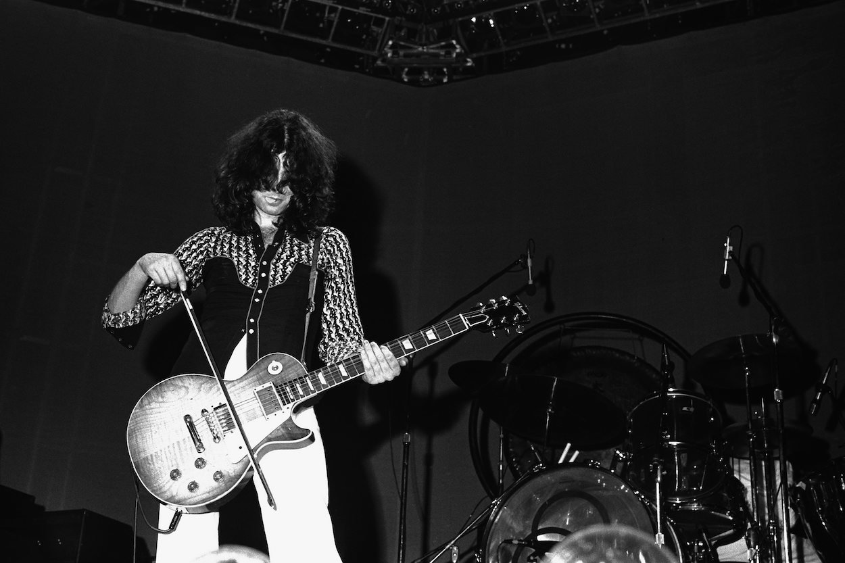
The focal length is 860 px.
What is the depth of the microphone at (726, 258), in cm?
403.1
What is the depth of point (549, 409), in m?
3.958
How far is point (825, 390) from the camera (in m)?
3.889
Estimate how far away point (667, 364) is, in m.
4.227
